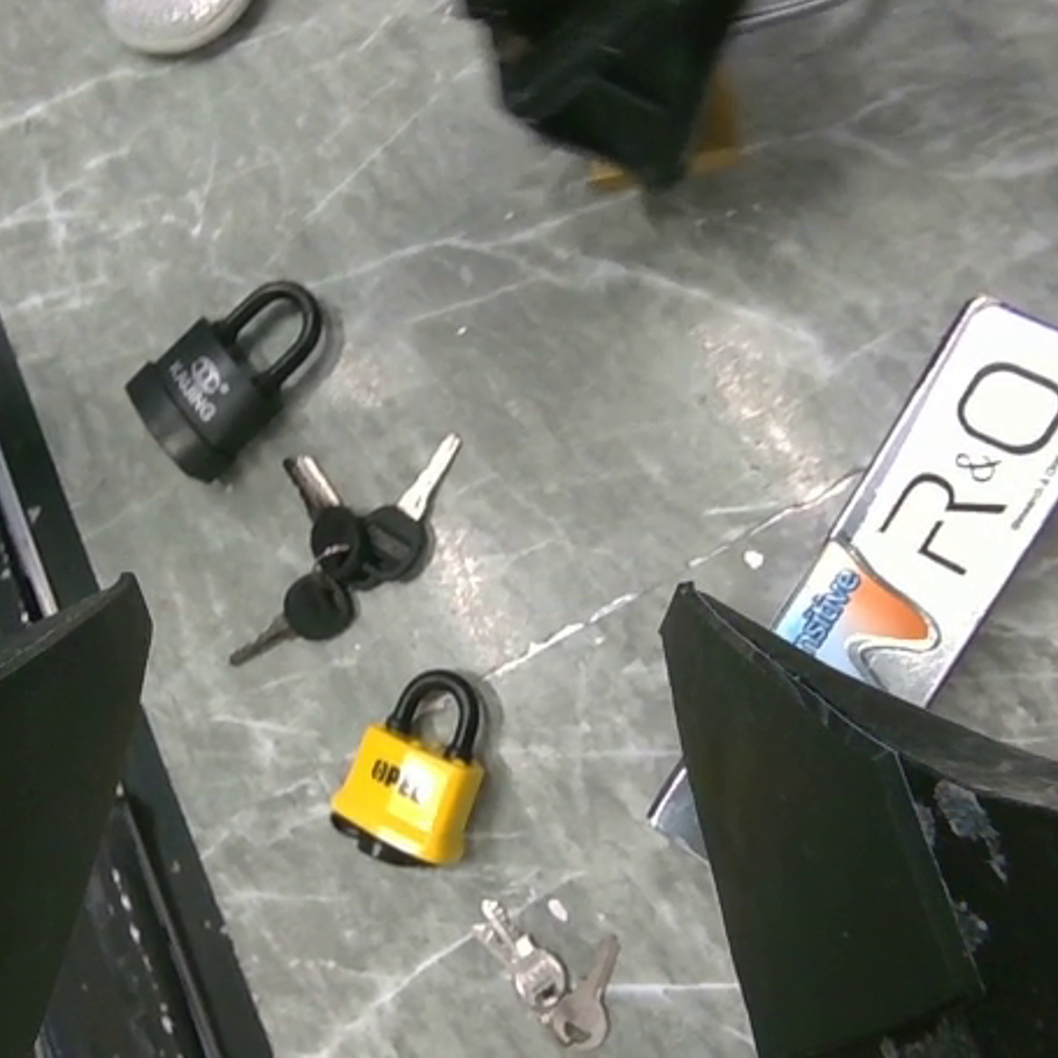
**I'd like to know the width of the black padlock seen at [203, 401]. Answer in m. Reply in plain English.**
About 0.052m, judging by the image.

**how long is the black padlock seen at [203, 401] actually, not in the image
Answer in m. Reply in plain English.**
I make the black padlock seen at [203, 401] about 0.087m.

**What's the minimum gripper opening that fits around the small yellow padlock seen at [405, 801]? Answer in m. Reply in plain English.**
Just about 0.045m.

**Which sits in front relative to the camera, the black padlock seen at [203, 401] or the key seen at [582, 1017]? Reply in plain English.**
Going with the key.

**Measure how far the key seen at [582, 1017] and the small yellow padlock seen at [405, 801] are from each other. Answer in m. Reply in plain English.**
About 0.097m apart.

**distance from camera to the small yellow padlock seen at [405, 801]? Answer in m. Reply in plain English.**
0.320m from the camera.

